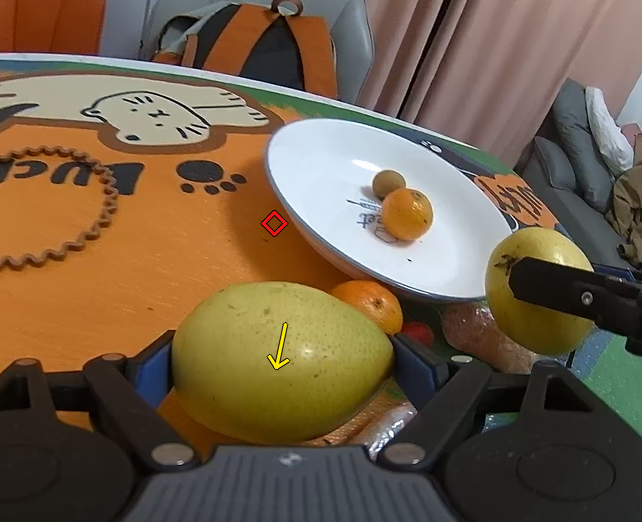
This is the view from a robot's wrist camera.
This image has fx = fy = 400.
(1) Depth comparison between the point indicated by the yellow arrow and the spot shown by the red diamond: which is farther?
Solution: spot shown by the red diamond
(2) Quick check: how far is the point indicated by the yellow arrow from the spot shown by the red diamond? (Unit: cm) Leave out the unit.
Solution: 17.5
